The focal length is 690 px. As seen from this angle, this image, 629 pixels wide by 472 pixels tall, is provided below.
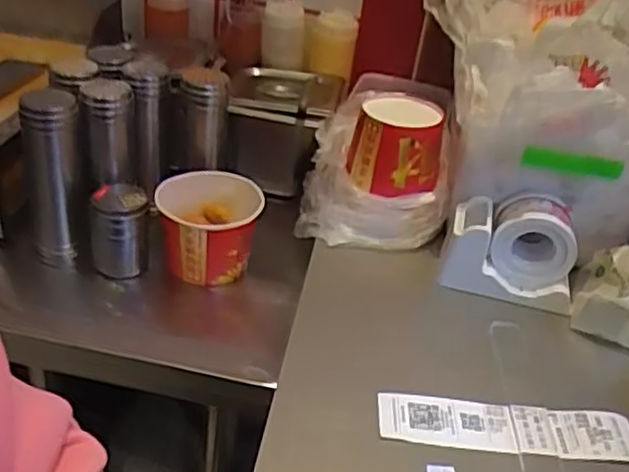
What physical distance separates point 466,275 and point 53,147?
1.627 ft

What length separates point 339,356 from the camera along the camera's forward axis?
0.851 m

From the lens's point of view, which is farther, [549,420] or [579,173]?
[579,173]

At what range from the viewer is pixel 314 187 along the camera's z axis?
0.911 meters

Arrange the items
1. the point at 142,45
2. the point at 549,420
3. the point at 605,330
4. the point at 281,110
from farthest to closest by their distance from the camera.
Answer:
1. the point at 142,45
2. the point at 281,110
3. the point at 605,330
4. the point at 549,420

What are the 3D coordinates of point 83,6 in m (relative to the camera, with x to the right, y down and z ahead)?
(-0.389, -0.387, 1.168)

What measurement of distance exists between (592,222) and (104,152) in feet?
1.962

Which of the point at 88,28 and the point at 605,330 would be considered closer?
the point at 605,330

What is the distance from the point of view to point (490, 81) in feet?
2.672

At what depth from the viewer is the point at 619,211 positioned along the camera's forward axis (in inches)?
31.90

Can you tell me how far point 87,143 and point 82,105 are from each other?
0.165 ft

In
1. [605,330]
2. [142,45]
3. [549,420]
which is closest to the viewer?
[549,420]

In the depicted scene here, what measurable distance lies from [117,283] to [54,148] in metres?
0.175

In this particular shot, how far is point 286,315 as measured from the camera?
0.914 metres

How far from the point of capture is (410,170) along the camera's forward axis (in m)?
0.863

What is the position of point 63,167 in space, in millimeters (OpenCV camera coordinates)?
(-291, -80, 803)

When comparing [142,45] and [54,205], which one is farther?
[142,45]

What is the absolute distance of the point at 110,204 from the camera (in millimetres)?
815

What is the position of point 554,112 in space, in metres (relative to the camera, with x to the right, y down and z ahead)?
(0.248, -0.127, 0.718)

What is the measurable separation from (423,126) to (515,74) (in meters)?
0.116

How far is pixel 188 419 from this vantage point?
126.3 centimetres

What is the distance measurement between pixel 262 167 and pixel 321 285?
0.688ft

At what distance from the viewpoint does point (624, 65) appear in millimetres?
798
